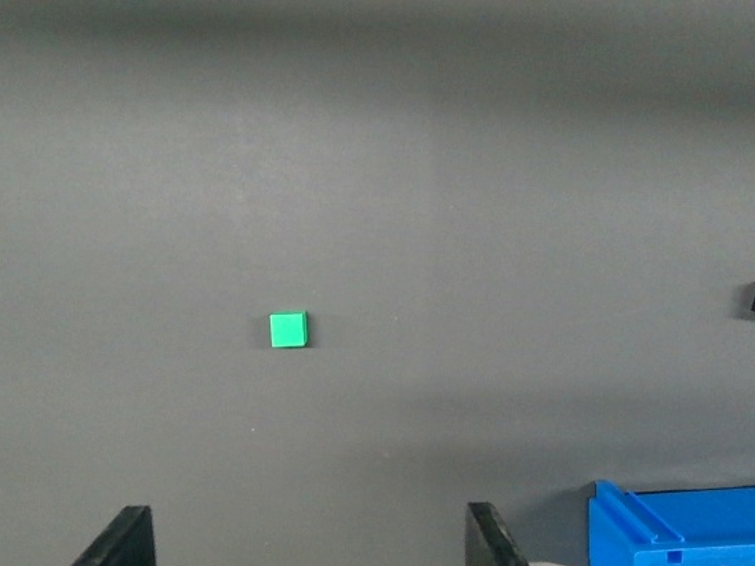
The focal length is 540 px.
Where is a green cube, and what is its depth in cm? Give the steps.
Position in the image: (287, 327)
Opposite edges: (269, 331), (307, 328)
Span in the image = √((307 − 269)² + (331 − 328)²) = 38 px
Real span ≈ 4.2 cm
Depth = focal length × real span ÷ span in the image = 540 × 4.2 ÷ 38 = 59.7 cm
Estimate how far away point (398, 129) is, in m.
0.573
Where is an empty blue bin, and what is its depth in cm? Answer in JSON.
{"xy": [686, 551], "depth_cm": 48.2}
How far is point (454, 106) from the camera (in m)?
0.568
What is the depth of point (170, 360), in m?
0.622
